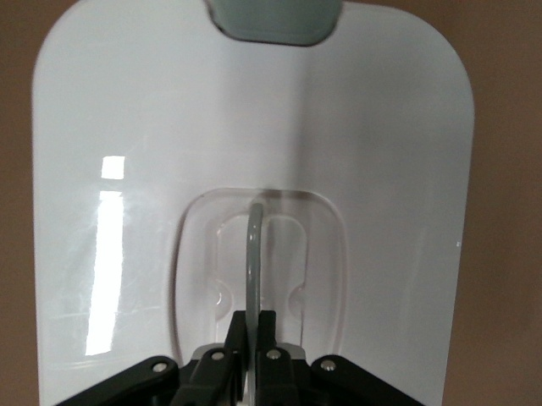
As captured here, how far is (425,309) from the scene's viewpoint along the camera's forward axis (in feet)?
0.819

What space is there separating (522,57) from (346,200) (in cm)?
25.4

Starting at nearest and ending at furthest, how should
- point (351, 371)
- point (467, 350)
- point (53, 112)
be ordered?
point (351, 371) < point (53, 112) < point (467, 350)

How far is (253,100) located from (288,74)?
0.095 feet

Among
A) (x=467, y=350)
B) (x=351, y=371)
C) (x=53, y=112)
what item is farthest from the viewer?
(x=467, y=350)

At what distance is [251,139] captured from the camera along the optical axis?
0.221 meters

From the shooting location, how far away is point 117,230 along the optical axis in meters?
0.214

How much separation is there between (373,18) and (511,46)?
195 mm

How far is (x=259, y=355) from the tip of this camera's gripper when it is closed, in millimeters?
46

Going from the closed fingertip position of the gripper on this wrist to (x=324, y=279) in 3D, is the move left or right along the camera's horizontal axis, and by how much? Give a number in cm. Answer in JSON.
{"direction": "right", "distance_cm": 4.7}

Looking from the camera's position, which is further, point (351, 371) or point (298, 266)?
point (298, 266)

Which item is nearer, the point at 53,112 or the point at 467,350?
the point at 53,112

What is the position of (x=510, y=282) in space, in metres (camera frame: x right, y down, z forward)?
(0.261, 0.083, 0.359)

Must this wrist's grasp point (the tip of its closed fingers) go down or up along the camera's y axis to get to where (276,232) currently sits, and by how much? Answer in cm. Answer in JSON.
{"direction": "up", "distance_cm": 4.5}

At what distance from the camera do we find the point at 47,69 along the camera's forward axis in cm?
19.8

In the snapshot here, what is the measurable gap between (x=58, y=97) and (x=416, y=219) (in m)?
0.253

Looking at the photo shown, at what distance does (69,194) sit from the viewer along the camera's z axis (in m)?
0.207

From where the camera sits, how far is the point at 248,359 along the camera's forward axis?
14.5 cm

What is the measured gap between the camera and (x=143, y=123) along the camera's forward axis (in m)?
0.212

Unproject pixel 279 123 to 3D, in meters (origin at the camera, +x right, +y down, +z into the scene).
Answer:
(0.004, -0.056, 0.221)

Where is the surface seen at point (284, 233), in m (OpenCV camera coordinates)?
(0.007, 0.019, 0.228)

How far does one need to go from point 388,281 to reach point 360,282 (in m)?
0.022

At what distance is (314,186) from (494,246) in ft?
0.813

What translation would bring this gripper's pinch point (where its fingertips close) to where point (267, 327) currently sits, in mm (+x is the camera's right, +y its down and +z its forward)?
(8, -10, -22)

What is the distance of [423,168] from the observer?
24.0cm

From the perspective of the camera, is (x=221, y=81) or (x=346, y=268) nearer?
(x=221, y=81)

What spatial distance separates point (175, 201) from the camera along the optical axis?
0.220m
